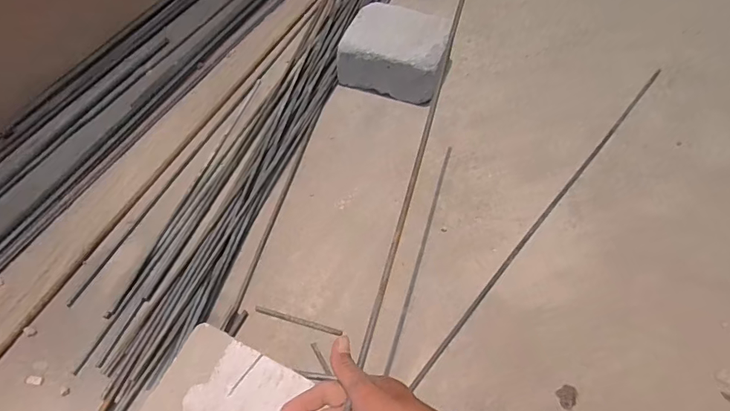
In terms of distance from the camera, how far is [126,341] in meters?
0.613

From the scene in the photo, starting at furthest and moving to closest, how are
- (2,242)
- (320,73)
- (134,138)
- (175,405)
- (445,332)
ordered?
(320,73)
(134,138)
(2,242)
(445,332)
(175,405)

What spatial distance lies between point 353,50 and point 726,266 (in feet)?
2.320

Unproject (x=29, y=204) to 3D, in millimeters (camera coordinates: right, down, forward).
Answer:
(-599, -3, 747)

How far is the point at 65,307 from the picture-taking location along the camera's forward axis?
64.4 centimetres

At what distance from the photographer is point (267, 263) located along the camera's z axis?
0.697 metres

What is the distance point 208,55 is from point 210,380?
786 millimetres

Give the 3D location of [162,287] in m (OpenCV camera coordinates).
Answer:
(-0.315, 0.127, 0.665)

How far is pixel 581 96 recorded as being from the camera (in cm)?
95.9

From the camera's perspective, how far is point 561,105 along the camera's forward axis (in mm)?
940

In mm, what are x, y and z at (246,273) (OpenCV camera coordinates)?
(-187, 107, 685)

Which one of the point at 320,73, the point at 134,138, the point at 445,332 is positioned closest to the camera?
the point at 445,332

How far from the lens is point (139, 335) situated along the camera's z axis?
2.033 feet

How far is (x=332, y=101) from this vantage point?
0.927 metres

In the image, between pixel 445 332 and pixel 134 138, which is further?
pixel 134 138

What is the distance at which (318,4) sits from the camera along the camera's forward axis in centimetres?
114.5

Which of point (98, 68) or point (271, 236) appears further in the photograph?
point (98, 68)

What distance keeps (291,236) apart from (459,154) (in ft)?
1.137

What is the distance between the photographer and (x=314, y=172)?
0.802 metres

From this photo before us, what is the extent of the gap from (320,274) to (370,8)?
58.6cm

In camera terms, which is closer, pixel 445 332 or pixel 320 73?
pixel 445 332

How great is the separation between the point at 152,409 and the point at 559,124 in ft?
2.763

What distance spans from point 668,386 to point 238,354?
0.566 metres
